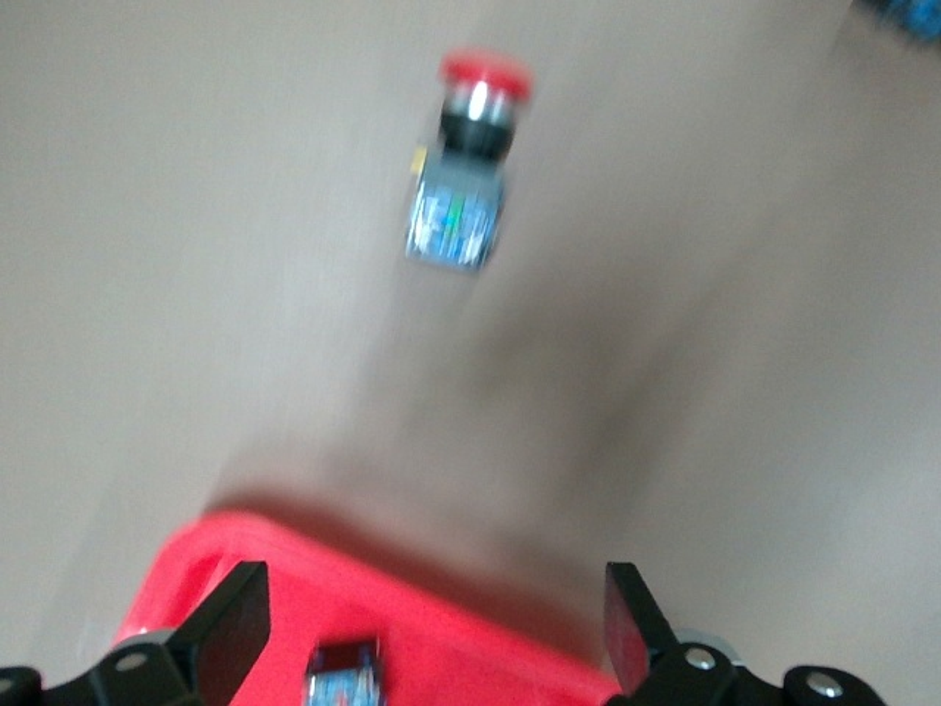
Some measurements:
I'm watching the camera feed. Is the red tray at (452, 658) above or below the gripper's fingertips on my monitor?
Below.
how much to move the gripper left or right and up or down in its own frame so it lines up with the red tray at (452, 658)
0.2 centimeters left, then 10.5 centimeters down.
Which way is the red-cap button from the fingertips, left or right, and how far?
2.1 centimeters right.
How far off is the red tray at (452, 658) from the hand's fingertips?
16.1 centimeters.
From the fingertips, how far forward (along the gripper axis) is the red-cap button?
7.5 centimeters.
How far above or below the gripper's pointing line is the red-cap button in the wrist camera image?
17.0 centimeters up.
